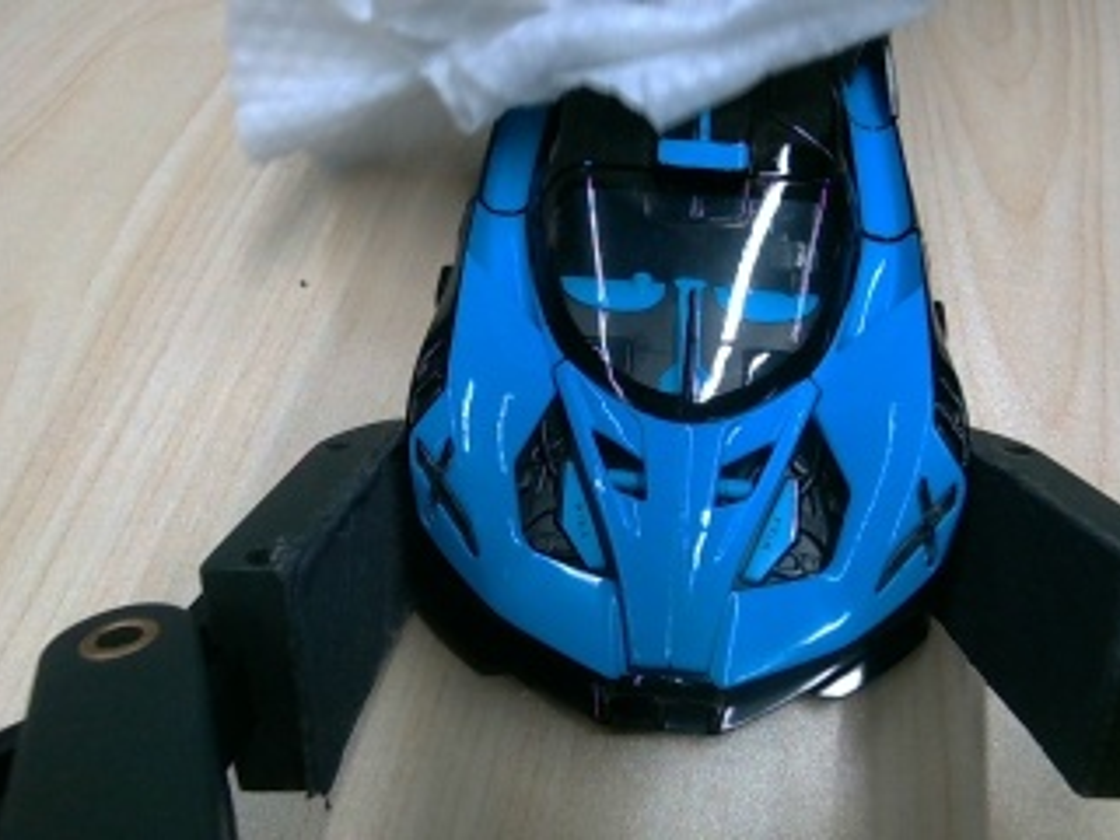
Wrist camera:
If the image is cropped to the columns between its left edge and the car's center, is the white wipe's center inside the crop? yes
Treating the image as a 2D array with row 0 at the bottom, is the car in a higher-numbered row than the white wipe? no
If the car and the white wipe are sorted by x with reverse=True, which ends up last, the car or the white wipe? the white wipe
